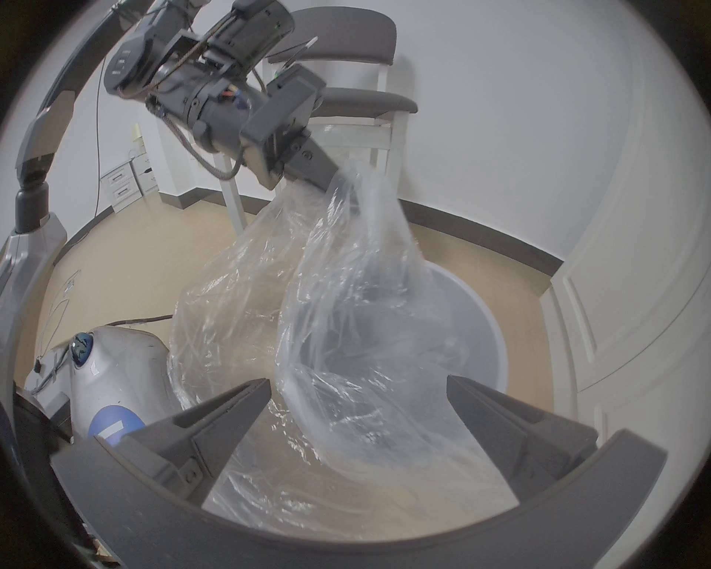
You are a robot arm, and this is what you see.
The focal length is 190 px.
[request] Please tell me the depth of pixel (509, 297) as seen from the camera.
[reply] 21.0 in.
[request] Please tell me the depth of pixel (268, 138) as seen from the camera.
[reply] 3.2 in.
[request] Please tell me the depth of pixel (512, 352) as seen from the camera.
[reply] 15.7 in.
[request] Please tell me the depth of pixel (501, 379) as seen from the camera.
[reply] 5.5 in.
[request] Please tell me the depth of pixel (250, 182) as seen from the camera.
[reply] 27.8 in.
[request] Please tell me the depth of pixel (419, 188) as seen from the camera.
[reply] 27.7 in.
